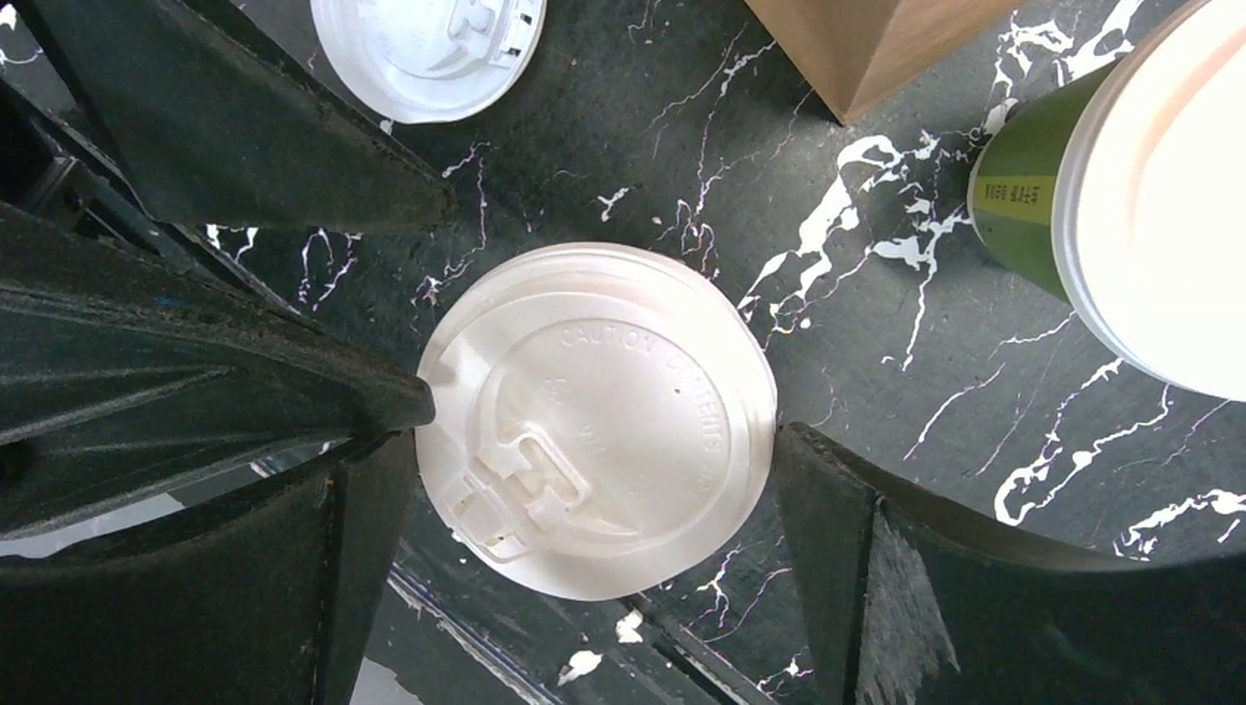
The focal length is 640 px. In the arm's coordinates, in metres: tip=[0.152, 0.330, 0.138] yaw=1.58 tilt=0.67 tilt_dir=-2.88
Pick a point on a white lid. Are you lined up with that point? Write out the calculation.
White lid: at (594, 447)
Going straight down, the gripper lands at: (590, 434)
Error right in the image ≈ 0.001 m
Error up in the image ≈ -0.002 m
Image right, in the arm's axes = (cos(yaw), sin(yaw)) = (cos(1.58), sin(1.58)) = (-0.009, 1.000)
Image up, in the arm's axes = (-sin(yaw), cos(yaw)) = (-1.000, -0.009)
Move = error right * image right + error up * image up = 0.001 * (-0.009, 1.000) + (-0.002) * (-1.000, -0.009) = (0.002, 0.001) m
New position = tip + move = (0.152, 0.330) + (0.002, 0.001) = (0.154, 0.331) m
Distance to move = sqrt(0.002^2 + 0.001^2) = 0.002 m
Lined up (within 0.02 m)? 0.002 < 0.02, so yes
